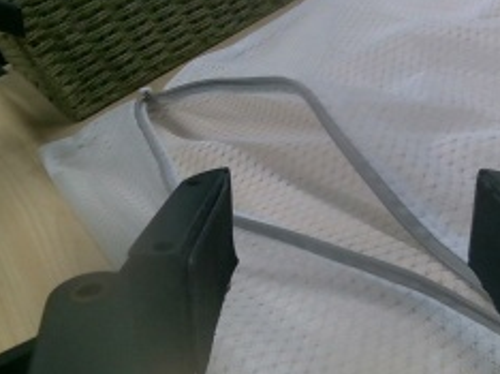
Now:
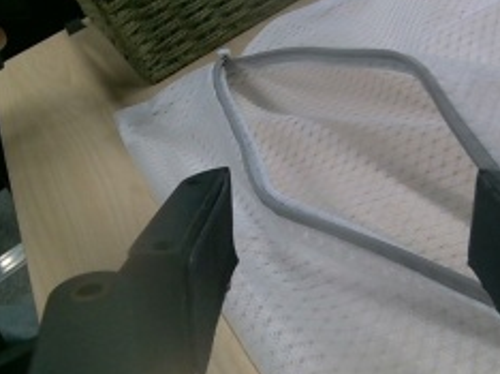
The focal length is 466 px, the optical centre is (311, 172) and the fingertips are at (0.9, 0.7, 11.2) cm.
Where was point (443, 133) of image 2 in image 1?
[330, 146]
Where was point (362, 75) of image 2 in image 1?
[267, 105]
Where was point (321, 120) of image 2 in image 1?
[232, 143]
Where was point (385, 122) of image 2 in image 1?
[285, 140]
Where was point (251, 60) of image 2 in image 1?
[169, 95]
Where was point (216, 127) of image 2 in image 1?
[139, 154]
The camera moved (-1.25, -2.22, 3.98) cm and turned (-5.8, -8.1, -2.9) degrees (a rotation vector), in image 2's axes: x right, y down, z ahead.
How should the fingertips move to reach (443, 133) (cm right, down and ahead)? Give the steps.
Match in image 1: (330, 146)
Lens distortion: small
Without the rotation = (330, 146) rotated by (5.8, 8.1, 2.9) degrees = (400, 100)
Disparity in x = 400 - 443 = -43 px
Pixels from centre = 400 - 311 = 89 px
Depth = (focal length * move right - pixels from centre * move ahead) / disparity = (466 * (-1.25) - 89 * 3.98) / (-43) = (-582.5 - 354.22) / (-43) = -936.72 / (-43) = 21.8 cm
Right of the camera = (x - centre x) * depth / focal length = (443 - 311) * 21.8 / 466 = 6.2 cm
Down from the camera = (y - centre y) * depth / focal length = (133 - 172) * 21.8 / 466 = -1.8 cm
Offset = (right, down, depth) - fingertips = (6.2, -1.8, 21.8) - (0.9, 0.7, 11.2) = (5.3, -2.5, 10.6) cm
Would closing now pinch that exact spot? no
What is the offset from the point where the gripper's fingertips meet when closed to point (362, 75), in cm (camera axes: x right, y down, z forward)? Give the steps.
Match in image 1: (267, 105)
Lens distortion: small
Without the rotation = (267, 105) rotated by (5.8, 8.1, 2.9) degrees = (338, 56)
Disparity in x = 338 - 362 = -24 px
Pixels from centre = 338 - 311 = 27 px
Depth = (focal length * move right - pixels from centre * move ahead) / disparity = (466 * (-1.25) - 27 * 3.98) / (-24) = (-582.5 - 107.46) / (-24) = -689.96 / (-24) = 28.7 cm
Right of the camera = (x - centre x) * depth / focal length = (362 - 311) * 28.7 / 466 = 3.1 cm
Down from the camera = (y - centre y) * depth / focal length = (75 - 172) * 28.7 / 466 = -6.0 cm
Offset = (right, down, depth) - fingertips = (3.1, -6.0, 28.7) - (0.9, 0.7, 11.2) = (2.2, -6.7, 17.5) cm
Would closing now pinch that exact spot? no
